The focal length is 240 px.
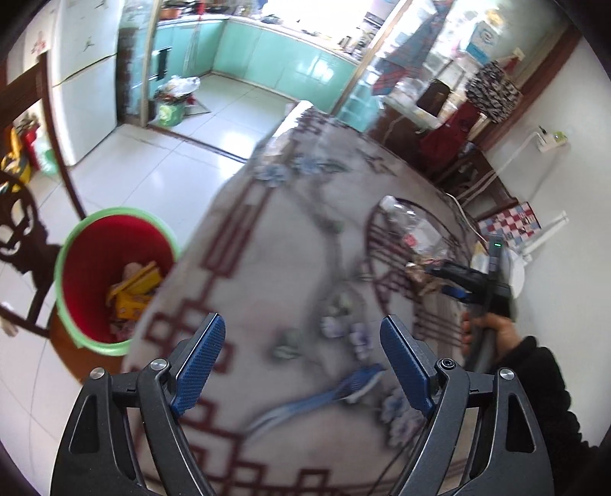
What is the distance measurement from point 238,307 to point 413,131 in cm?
120.4

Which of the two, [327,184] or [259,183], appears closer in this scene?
[259,183]

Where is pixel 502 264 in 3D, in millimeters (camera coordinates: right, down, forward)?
(277, 20, 235)

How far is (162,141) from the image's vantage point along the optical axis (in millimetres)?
1259

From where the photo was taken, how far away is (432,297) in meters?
0.410

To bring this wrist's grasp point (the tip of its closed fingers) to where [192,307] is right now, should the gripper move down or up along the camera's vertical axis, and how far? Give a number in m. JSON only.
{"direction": "down", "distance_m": 0.028}

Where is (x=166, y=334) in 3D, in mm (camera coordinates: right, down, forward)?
(-144, 89, 210)

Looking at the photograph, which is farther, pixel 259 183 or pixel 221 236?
pixel 259 183

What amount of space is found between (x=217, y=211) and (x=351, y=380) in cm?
29.4

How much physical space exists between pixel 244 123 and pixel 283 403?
1.933 meters

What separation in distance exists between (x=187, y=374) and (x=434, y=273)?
37.0 cm

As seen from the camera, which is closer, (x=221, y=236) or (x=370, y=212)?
(x=221, y=236)

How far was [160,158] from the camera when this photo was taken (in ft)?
3.905

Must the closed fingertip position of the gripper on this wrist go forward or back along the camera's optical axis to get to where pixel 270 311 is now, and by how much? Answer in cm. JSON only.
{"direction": "forward", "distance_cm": 14.2}

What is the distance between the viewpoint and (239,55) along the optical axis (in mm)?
1832

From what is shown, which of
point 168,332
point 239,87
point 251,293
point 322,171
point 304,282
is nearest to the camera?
point 168,332

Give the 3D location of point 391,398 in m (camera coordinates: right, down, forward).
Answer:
(0.130, 0.213, 0.272)

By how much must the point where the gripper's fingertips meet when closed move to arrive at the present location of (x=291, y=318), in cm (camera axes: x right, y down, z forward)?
(-1.2, 4.8, 14.8)

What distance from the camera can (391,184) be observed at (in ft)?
1.822

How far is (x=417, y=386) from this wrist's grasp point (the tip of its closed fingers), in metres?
0.077

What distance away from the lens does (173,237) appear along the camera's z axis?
337mm

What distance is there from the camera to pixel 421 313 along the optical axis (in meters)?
0.376

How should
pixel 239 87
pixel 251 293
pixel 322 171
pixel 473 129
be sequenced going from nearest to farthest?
pixel 251 293, pixel 322 171, pixel 473 129, pixel 239 87

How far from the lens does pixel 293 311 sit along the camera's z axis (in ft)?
0.936

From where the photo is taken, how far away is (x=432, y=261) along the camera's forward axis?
1.245 feet

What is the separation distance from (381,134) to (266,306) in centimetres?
117.0

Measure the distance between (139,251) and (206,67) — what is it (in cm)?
260.1
